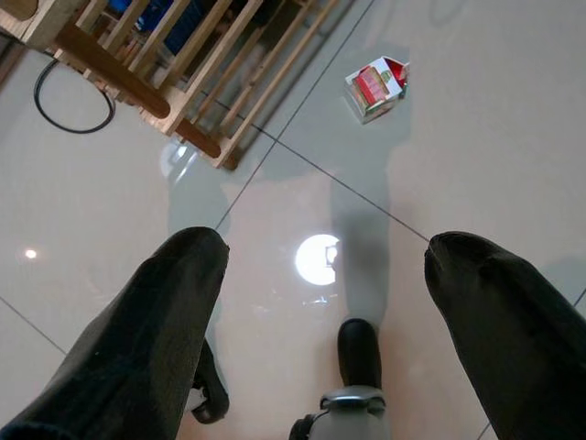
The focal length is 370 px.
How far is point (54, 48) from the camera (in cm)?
25.7
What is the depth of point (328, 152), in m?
0.69
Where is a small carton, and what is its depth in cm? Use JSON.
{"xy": [375, 87], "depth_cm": 61.7}
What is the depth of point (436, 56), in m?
0.67
